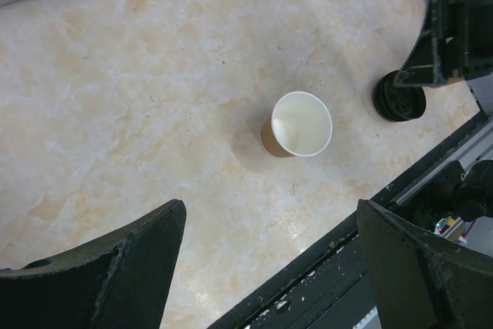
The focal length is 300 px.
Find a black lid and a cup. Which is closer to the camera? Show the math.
Black lid: pixel (399, 101), depth ≈ 54.0 cm
Cup: pixel (296, 129), depth ≈ 48.2 cm
Comparison: 48.2 < 54.0
Answer: cup
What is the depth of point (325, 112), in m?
0.414
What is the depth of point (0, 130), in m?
0.359
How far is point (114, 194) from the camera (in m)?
0.393
